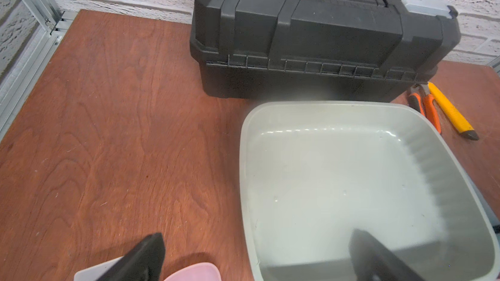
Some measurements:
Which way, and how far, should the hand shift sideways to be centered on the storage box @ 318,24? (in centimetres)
right: 7.7 cm
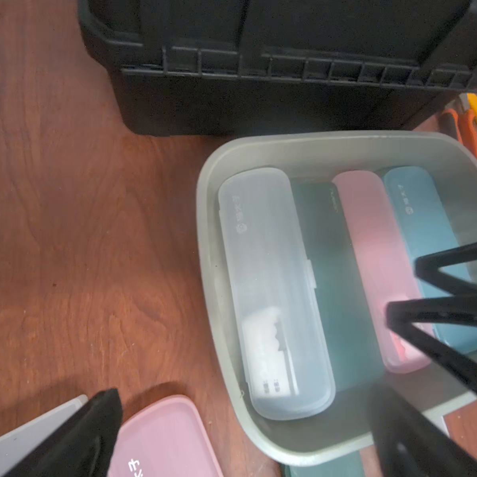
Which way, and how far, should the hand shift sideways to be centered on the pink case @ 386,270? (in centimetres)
right: 15.9 cm
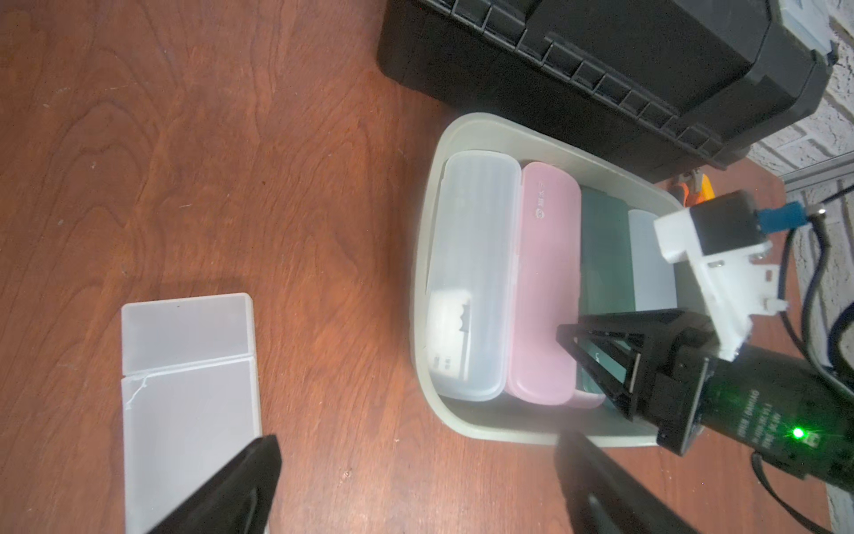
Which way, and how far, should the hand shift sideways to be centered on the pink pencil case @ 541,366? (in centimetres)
right: 11.0 cm
